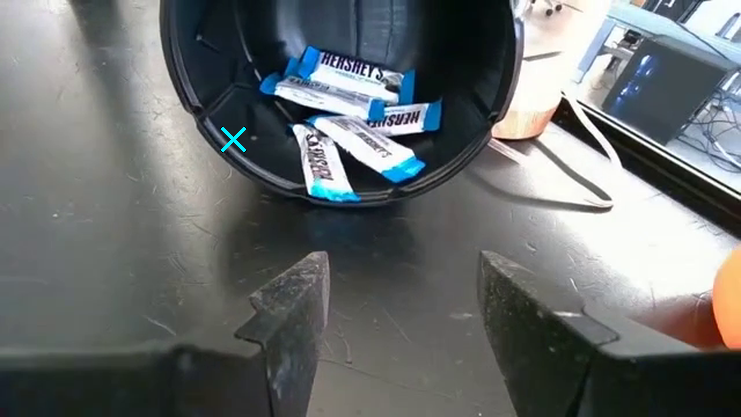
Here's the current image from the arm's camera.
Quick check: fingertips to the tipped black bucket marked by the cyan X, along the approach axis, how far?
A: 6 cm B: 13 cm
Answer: B
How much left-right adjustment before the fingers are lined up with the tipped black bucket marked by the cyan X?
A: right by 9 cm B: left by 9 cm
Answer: B
